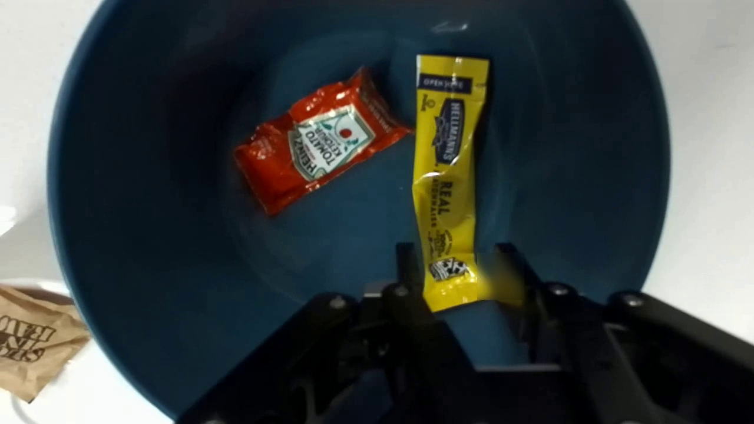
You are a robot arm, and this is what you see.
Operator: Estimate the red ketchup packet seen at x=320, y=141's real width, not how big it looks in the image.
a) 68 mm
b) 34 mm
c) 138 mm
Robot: b
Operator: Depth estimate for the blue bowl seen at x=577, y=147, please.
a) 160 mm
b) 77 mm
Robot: a
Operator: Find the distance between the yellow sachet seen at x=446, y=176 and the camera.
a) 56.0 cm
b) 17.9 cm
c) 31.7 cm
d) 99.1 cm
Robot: b
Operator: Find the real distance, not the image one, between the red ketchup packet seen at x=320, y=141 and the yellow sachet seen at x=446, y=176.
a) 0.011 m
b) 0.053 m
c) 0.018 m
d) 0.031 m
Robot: b
